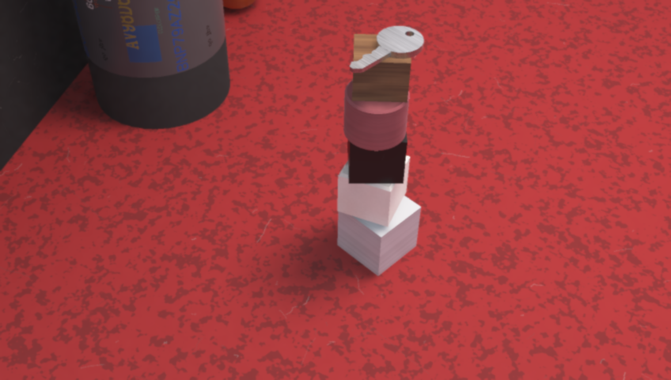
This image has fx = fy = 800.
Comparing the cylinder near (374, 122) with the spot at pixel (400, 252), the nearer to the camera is the cylinder near (374, 122).
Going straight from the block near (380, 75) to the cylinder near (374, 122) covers 21mm.
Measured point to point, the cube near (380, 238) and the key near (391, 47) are 104mm apart.
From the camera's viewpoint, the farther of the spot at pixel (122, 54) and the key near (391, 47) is the spot at pixel (122, 54).
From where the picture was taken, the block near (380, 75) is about 342mm away.
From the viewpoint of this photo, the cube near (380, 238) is 400mm away.
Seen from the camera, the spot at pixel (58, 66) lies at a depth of 515mm.
